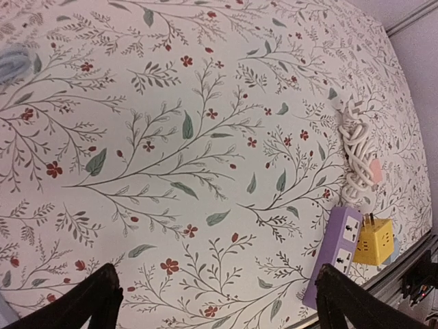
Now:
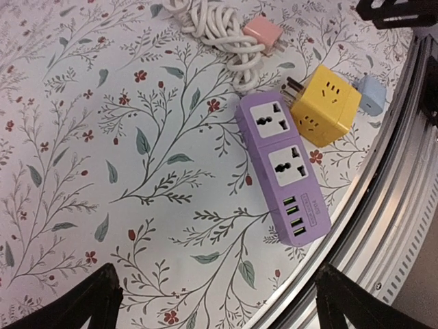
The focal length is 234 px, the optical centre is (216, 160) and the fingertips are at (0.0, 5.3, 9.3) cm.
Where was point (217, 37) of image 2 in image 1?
[355, 154]
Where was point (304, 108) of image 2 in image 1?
[369, 237]
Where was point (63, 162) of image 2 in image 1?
[221, 142]
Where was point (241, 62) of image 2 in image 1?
[356, 182]
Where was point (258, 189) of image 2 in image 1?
[314, 262]
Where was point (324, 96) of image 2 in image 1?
[382, 239]
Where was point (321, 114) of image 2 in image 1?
[375, 248]
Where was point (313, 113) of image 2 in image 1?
[371, 243]
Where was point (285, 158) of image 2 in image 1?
[343, 256]
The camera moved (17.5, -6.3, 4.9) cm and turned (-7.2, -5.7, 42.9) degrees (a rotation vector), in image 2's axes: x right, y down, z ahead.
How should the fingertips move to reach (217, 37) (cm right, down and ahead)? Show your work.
Match in image 1: (355, 154)
Lens distortion: too large to triangulate
Depth: about 25.1 cm
Right of the camera: about 0.0 cm
Down from the camera: about -14.6 cm
From the fingertips = (right, down, depth) - fingertips = (0.0, -14.6, 25.1) - (0.0, 5.3, 9.3) = (0.0, -19.9, 15.8) cm
Between the fingers? no
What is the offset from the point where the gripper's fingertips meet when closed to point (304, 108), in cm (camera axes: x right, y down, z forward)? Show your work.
Match in image 1: (369, 237)
Lens distortion: too large to triangulate
Depth: about 21.3 cm
Right of the camera: about 8.6 cm
Down from the camera: about -5.1 cm
From the fingertips = (right, down, depth) - fingertips = (8.6, -5.1, 21.3) - (0.0, 5.3, 9.3) = (8.6, -10.4, 12.0) cm
Between the fingers? no
